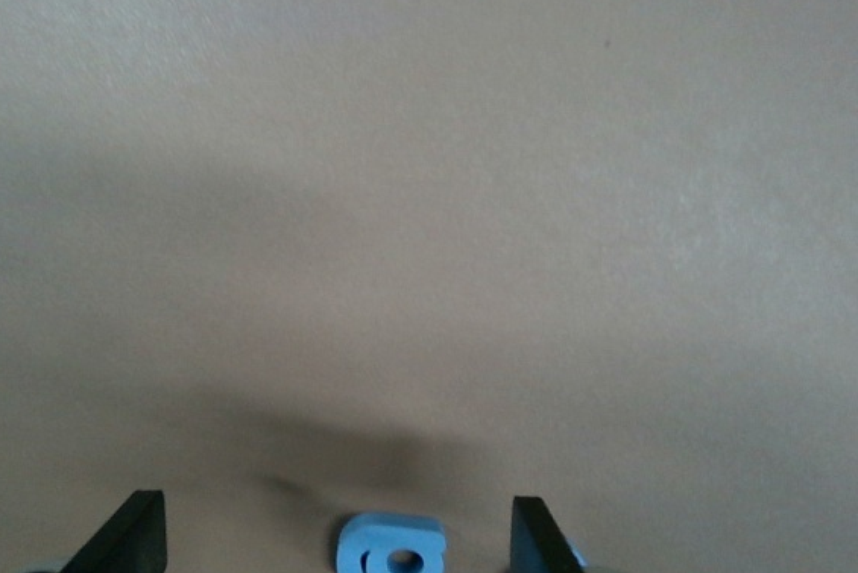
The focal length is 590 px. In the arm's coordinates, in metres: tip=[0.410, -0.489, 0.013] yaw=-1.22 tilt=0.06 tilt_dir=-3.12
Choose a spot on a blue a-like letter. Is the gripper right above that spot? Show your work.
Blue a-like letter: at (374, 537)
Going straight down, the gripper lands at: (345, 489)
Error right in the picture ≈ 0.009 m
Error up in the picture ≈ -0.012 m
Picture right, in the arm's axes = (cos(yaw), sin(yaw)) = (cos(-1.22), sin(-1.22)) = (0.344, -0.939)
Picture up, in the arm's axes = (-sin(yaw), cos(yaw)) = (0.939, 0.344)
Move = error right · picture right + error up · picture up = 0.009 · (0.344, -0.939) + (-0.012) · (0.939, 0.344) = (-0.008, -0.013) m
Goal = tip + move = (0.410, -0.489) + (-0.008, -0.013) = (0.402, -0.502) m
Distance to move = √((-0.008)² + (-0.013)²) = 0.015 m
Lined up (within 0.02 m)? 0.015 < 0.02, so yes
